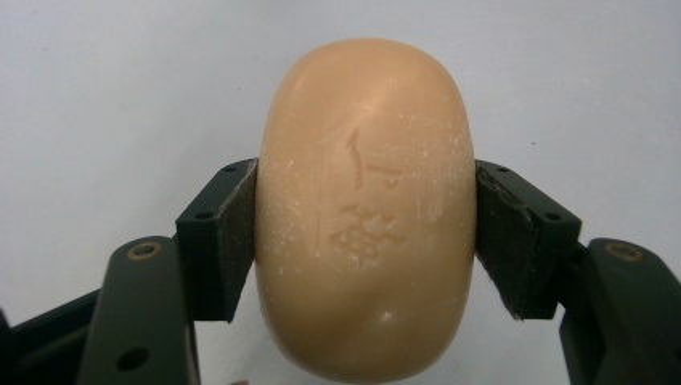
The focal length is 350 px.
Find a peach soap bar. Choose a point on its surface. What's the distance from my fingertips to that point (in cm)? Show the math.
Where the fingertips would meet: pixel (356, 177), depth ≈ 10.8 cm
Peach soap bar: pixel (365, 196), depth ≈ 7.6 cm
Ahead = object depth − fingertip depth = 7.6 − 10.8 = -3.2 cm
Right of the fingertips ≈ 0.1 cm
Down from the fingertips ≈ 0.5 cm
Distance = √(ahead² + right² + down²) = √((-3.2)² + 0.1² + 0.5²) = 3.2 cm
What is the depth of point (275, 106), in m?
0.088
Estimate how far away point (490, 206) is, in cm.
8.7
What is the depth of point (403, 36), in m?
0.179
